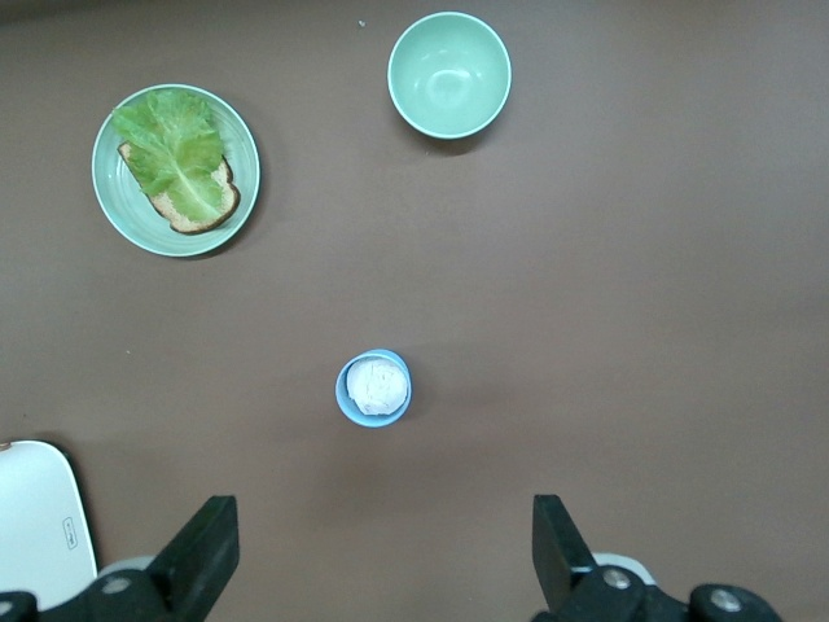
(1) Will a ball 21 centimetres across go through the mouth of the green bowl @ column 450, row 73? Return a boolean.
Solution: false
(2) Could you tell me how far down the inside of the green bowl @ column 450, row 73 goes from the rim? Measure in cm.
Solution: approx. 3 centimetres
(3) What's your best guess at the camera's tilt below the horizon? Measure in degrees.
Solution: approx. 85°
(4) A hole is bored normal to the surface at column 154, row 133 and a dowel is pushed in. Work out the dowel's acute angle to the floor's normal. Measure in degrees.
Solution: approx. 8°
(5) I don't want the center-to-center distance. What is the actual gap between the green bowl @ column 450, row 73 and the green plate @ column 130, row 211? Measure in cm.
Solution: approx. 17 centimetres
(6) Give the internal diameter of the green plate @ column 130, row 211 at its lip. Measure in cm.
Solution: approx. 19 centimetres
